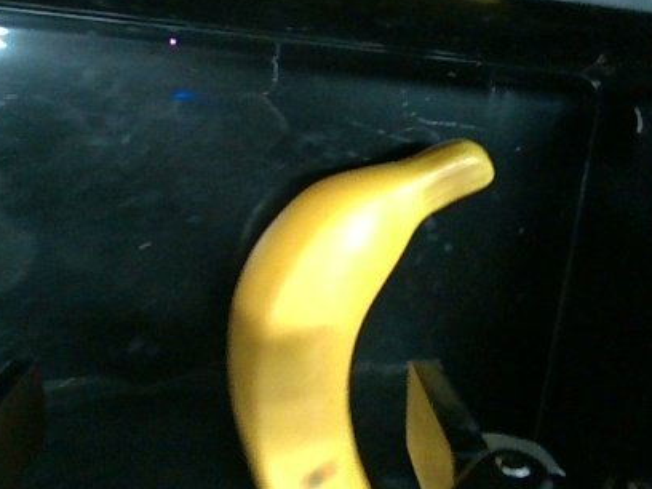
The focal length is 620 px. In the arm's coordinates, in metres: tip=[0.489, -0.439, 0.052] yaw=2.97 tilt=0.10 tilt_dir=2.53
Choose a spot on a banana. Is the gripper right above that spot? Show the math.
Banana: at (314, 333)
Spot straight below the gripper: (222, 346)
Error right in the picture ~ 0.027 m
Error up in the picture ~ 0.011 m
Picture right, in the arm's axes = (cos(yaw), sin(yaw)) = (cos(2.97), sin(2.97)) = (-0.985, 0.171)
Picture up, in the arm's axes = (-sin(yaw), cos(yaw)) = (-0.171, -0.985)
Move = error right * picture right + error up * picture up = 0.027 * (-0.985, 0.171) + 0.011 * (-0.171, -0.985) = (-0.028, -0.006) m
Goal = tip + move = (0.489, -0.439) + (-0.028, -0.006) = (0.461, -0.445) m
Distance to move = sqrt((-0.028)**2 + (-0.006)**2) = 0.029 m
Lined up (within 0.02 m)? 0.029 >= 0.02, so no
